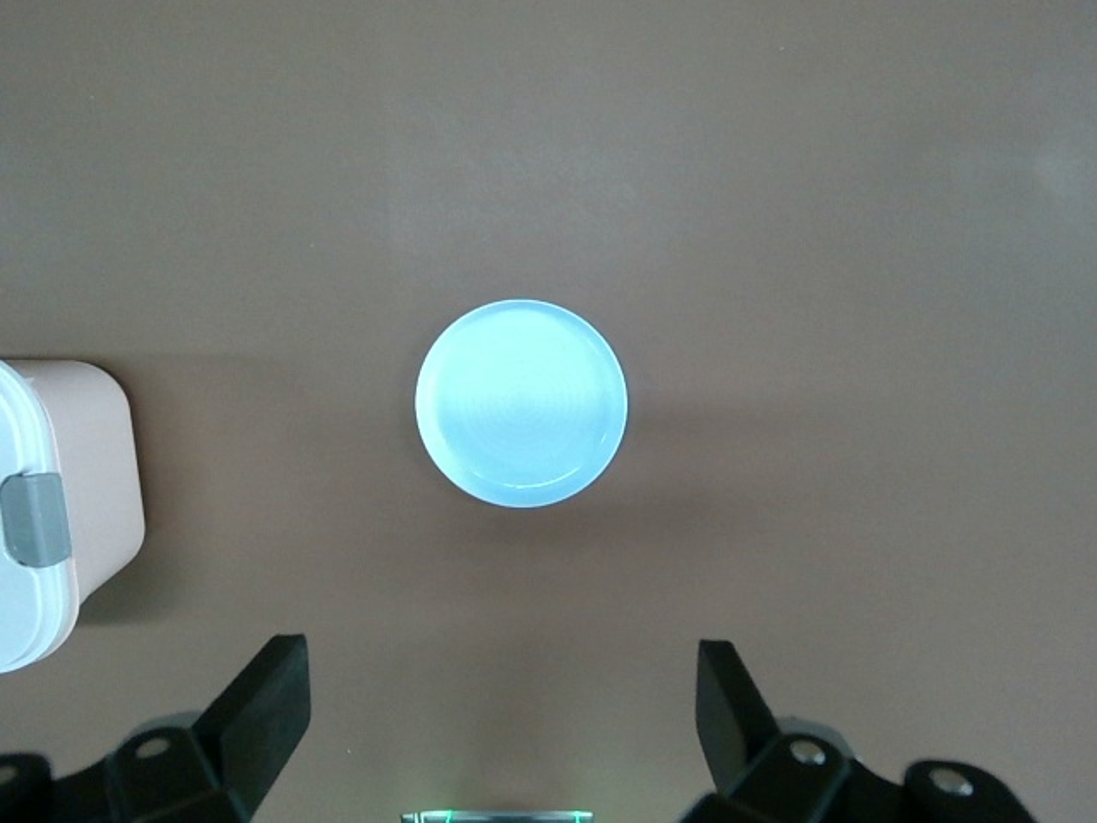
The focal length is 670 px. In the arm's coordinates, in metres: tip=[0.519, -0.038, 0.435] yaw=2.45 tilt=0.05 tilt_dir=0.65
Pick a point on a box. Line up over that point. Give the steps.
Box: at (52, 465)
Where the gripper would land: (541, 400)
Error right in the image ≈ -0.339 m
Error up in the image ≈ -0.022 m
Image right, in the arm's axes = (cos(yaw), sin(yaw)) = (cos(2.45), sin(2.45)) = (-0.770, 0.638)
Image up, in the arm's axes = (-sin(yaw), cos(yaw)) = (-0.638, -0.770)
Move = error right · image right + error up · image up = -0.339 · (-0.770, 0.638) + (-0.022) · (-0.638, -0.770) = (0.275, -0.199) m
Target = tip + move = (0.519, -0.038) + (0.275, -0.199) = (0.794, -0.237) m
Distance to move = √(0.275² + (-0.199)²) = 0.339 m
Already lined up (within 0.02 m)? 0.339 ≥ 0.02, so no
